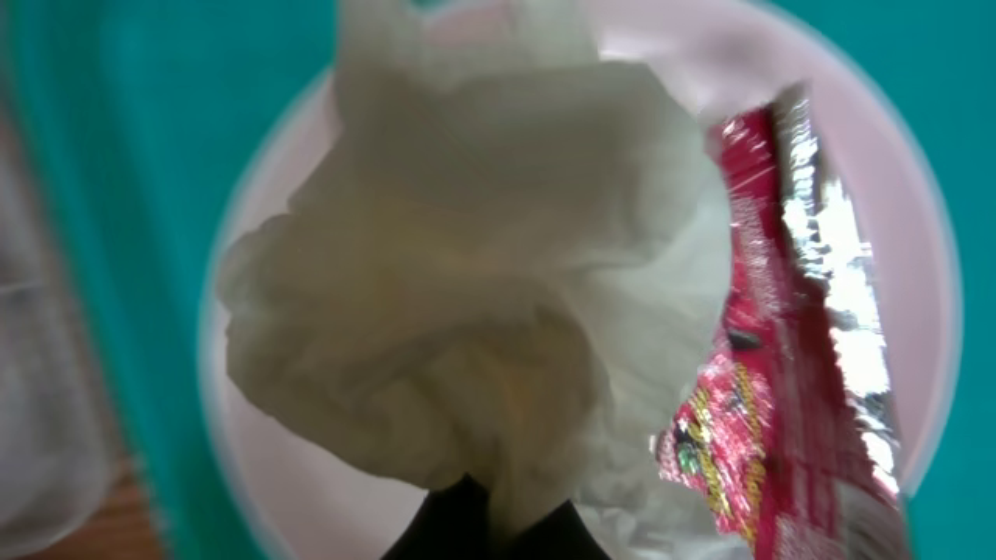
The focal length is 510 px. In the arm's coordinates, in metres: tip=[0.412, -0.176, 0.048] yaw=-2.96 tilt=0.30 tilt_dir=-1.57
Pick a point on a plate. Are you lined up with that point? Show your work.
Plate: at (727, 49)
Spot straight below the gripper: (487, 379)
Error right in the picture ≈ 0.054 m
Error up in the picture ≈ 0.084 m
Picture right, in the arm's axes = (cos(yaw), sin(yaw)) = (cos(-2.96), sin(-2.96)) = (-0.984, -0.181)
Picture up, in the arm's axes = (-sin(yaw), cos(yaw)) = (0.181, -0.984)
Move = error right * picture right + error up * picture up = 0.054 * (-0.984, -0.181) + 0.084 * (0.181, -0.984) = (-0.038, -0.092) m
New position = tip + move = (0.412, -0.176) + (-0.038, -0.092) = (0.374, -0.268) m
Distance to move = sqrt((-0.038)^2 + (-0.092)^2) = 0.100 m
Lined up (within 0.02 m)? 0.100 >= 0.02, so no
